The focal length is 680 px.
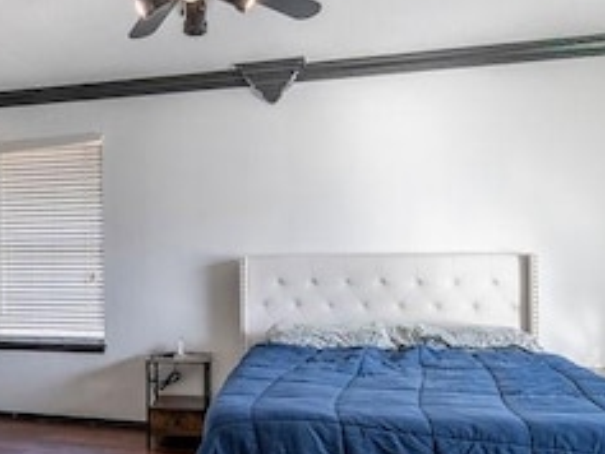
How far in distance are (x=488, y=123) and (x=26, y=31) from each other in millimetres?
3008

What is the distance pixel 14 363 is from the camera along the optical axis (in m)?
5.00

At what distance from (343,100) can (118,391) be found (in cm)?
268

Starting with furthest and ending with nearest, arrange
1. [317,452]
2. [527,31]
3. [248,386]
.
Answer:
1. [527,31]
2. [248,386]
3. [317,452]

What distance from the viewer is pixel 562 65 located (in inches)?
191

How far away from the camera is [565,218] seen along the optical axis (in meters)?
4.81

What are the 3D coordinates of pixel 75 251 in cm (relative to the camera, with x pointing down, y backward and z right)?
(19, -504, -180)

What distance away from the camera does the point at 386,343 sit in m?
4.25

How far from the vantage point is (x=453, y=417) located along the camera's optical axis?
8.21 feet

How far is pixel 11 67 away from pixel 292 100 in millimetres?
1995

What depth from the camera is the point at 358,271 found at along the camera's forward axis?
476 centimetres

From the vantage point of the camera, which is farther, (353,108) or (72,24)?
(353,108)

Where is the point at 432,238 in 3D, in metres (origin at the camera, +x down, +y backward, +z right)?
(0.09, -4.83, 0.79)

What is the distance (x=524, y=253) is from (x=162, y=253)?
7.92 ft

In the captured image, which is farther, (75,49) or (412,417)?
(75,49)

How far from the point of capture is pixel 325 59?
4.83 m

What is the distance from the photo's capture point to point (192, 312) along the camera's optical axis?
492 centimetres

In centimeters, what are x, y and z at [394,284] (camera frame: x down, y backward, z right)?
(39, -473, 55)

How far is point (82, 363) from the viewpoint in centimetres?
495

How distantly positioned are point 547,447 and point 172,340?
3077mm

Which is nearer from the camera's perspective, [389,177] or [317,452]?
[317,452]

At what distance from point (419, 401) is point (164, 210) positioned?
2.76m

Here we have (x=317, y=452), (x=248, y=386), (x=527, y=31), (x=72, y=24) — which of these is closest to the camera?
(x=317, y=452)
